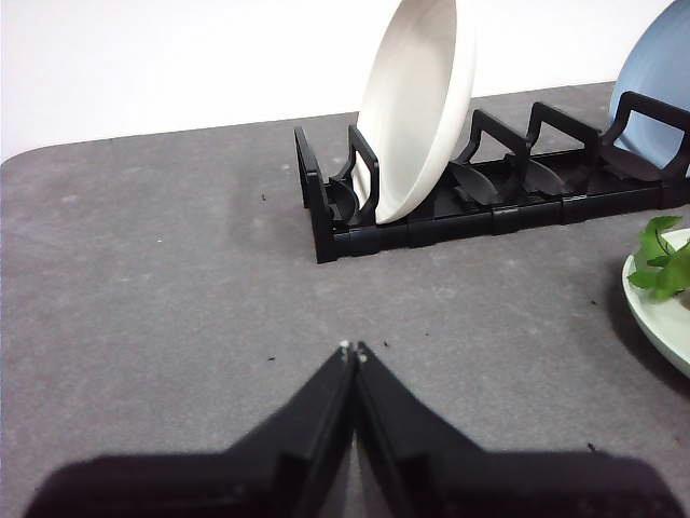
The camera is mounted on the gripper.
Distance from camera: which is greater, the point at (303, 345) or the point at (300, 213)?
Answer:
The point at (300, 213)
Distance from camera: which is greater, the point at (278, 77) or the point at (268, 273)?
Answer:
The point at (278, 77)
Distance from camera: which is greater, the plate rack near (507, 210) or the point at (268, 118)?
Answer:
The point at (268, 118)
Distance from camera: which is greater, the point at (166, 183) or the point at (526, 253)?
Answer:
The point at (166, 183)
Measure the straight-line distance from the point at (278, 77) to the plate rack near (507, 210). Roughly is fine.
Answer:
17 in
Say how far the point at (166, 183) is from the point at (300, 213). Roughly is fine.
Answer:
7 in
